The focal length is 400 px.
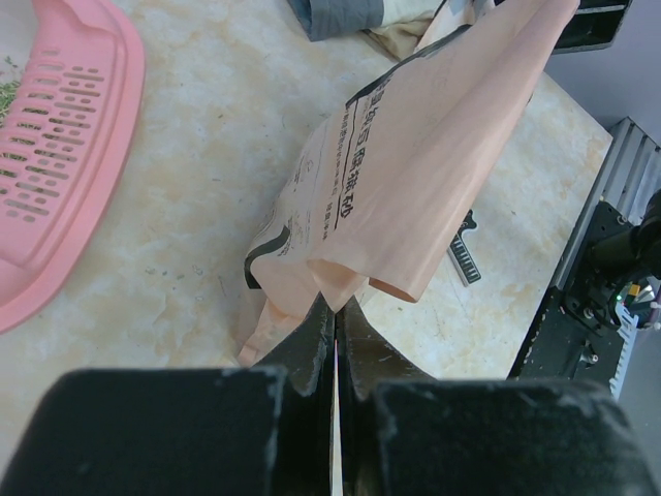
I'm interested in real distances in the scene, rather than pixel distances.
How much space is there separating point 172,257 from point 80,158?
0.115m

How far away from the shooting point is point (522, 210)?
0.519m

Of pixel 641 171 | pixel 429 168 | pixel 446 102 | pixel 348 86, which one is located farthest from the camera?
pixel 641 171

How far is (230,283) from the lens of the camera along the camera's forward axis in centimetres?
35.9

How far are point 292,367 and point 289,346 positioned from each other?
13 millimetres

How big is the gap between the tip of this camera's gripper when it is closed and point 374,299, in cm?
25.9

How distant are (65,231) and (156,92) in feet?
0.671

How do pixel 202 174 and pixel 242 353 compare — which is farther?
pixel 202 174

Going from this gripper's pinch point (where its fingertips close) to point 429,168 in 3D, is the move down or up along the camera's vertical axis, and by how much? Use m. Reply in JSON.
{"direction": "up", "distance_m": 0.041}

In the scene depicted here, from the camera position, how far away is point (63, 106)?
0.270 m

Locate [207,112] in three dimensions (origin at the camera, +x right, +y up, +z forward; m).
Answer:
(-0.130, 0.138, 0.406)

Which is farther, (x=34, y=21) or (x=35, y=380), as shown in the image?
(x=34, y=21)

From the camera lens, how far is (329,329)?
10.6 cm

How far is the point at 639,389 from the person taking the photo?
1.588 ft

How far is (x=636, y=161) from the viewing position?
644 millimetres

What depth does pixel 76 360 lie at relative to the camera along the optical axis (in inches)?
11.84

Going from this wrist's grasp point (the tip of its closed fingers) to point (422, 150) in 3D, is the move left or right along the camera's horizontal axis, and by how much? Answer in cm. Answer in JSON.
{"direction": "right", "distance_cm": 2.5}

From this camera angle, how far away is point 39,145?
0.255m

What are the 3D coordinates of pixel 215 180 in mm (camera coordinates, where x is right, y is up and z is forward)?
(-115, 65, 385)

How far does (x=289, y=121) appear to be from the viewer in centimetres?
43.7

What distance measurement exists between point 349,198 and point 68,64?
0.811 feet

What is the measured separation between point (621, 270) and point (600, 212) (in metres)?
0.110

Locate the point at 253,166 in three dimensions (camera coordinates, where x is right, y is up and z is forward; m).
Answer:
(-0.082, 0.082, 0.404)

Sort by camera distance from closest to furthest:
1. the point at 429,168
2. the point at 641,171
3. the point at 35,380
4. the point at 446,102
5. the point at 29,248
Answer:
the point at 429,168
the point at 446,102
the point at 29,248
the point at 35,380
the point at 641,171

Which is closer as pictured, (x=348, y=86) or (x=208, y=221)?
(x=208, y=221)

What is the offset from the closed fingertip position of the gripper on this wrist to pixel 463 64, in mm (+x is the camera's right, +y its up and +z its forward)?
(47, 88, 1)

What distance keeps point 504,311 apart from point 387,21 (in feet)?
1.229
